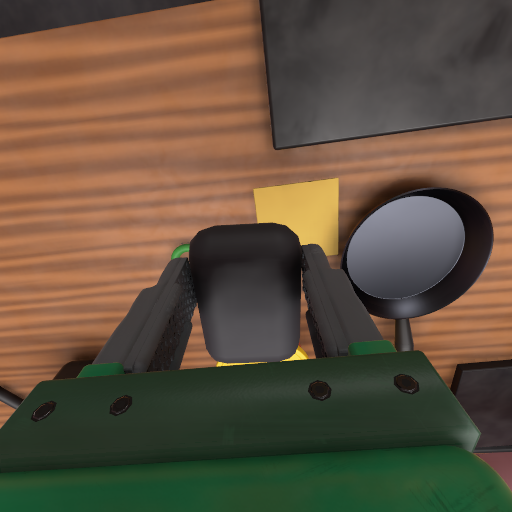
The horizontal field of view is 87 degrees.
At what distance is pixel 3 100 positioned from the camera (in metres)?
0.252

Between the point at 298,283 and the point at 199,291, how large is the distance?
0.171 ft

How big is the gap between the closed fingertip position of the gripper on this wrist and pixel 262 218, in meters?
0.155

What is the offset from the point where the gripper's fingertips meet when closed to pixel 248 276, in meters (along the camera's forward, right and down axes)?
(-0.021, 0.001, 0.001)

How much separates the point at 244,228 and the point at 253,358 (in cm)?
7.8

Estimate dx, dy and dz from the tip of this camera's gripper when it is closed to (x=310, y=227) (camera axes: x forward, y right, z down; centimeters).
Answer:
(15.0, 6.6, -4.1)

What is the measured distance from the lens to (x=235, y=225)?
138mm

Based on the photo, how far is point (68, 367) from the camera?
37.9cm

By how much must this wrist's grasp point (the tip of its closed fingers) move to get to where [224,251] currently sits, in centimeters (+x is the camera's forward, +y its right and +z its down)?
(-2.5, -1.0, -1.2)

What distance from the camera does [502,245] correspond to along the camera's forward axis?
315 millimetres

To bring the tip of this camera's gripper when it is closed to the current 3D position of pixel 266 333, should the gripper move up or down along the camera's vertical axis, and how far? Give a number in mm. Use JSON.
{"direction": "down", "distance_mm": 33}

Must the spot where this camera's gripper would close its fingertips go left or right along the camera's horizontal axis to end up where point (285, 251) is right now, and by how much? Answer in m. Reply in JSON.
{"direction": "right", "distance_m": 0.019}

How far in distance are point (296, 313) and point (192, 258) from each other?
0.064 meters

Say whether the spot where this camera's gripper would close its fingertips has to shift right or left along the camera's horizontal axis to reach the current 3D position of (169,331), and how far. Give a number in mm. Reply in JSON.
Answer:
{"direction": "left", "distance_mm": 31}

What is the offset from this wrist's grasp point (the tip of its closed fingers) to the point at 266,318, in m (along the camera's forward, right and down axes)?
(-0.009, 0.011, 0.024)

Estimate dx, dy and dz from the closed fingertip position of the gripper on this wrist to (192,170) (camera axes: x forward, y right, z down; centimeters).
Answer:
(12.6, -6.1, -9.8)

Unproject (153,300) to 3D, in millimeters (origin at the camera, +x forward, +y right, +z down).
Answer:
(112, -42, 18)

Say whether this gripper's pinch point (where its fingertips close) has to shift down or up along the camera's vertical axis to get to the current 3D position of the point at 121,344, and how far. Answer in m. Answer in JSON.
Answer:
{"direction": "down", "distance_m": 0.020}

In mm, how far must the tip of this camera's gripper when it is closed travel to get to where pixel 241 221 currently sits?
159

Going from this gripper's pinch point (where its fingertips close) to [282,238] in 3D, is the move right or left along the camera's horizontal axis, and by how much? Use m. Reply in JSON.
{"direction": "right", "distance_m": 0.018}
